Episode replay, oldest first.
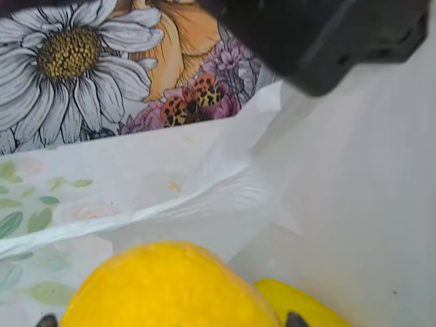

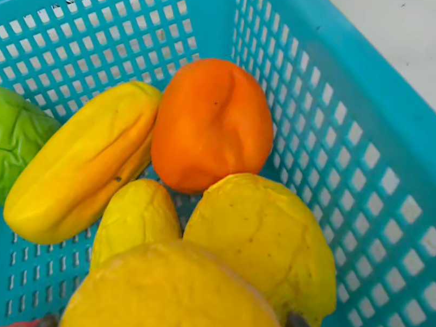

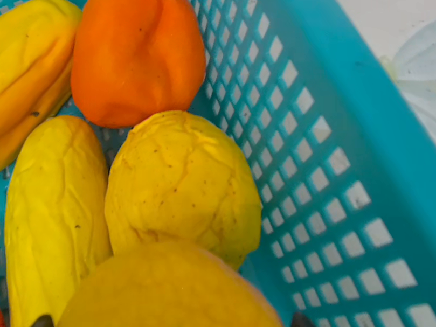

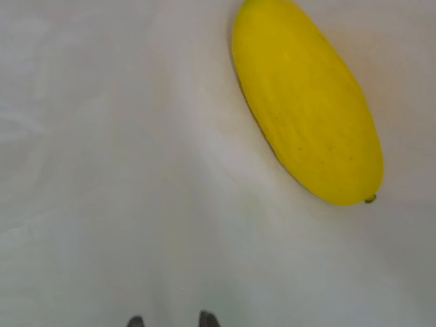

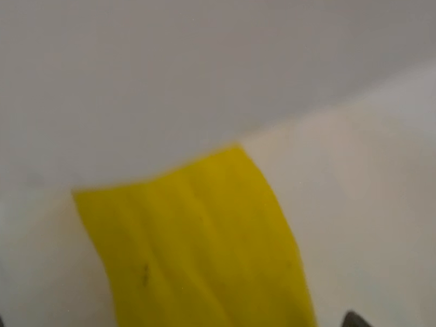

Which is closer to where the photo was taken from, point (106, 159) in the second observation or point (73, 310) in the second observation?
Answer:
Point (73, 310) in the second observation.
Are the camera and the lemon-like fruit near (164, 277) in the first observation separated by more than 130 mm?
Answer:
No
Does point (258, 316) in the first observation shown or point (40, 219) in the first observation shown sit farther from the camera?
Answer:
Looks like point (40, 219) in the first observation shown.
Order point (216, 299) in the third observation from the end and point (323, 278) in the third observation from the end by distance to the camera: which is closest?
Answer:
Should be point (216, 299) in the third observation from the end.
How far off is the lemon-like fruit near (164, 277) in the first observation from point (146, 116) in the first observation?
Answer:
The distance is about 645 mm.
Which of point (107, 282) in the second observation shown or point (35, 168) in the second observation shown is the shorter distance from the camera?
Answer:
Point (107, 282) in the second observation shown, by the look of it.
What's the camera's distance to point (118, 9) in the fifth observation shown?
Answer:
It's roughly 172 mm from the lens.
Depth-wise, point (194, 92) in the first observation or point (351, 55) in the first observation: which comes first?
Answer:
Should be point (351, 55) in the first observation.
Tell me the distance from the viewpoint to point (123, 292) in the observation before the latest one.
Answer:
It's roughly 149 mm from the lens.
